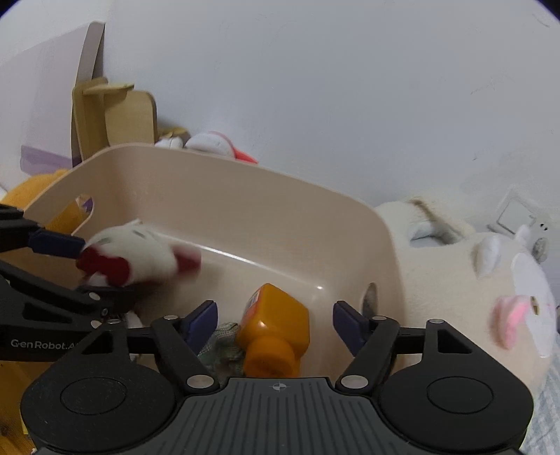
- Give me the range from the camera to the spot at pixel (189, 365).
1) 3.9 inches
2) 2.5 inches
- 2)
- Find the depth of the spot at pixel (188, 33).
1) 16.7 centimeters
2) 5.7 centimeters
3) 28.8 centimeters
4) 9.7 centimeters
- 3)
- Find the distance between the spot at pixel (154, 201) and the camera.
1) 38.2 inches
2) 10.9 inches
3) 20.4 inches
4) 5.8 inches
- 2)
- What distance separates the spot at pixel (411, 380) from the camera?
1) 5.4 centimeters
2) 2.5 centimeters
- 1)
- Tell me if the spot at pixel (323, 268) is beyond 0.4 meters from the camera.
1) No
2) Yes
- 1)
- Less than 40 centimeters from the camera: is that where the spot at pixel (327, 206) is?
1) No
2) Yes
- 2)
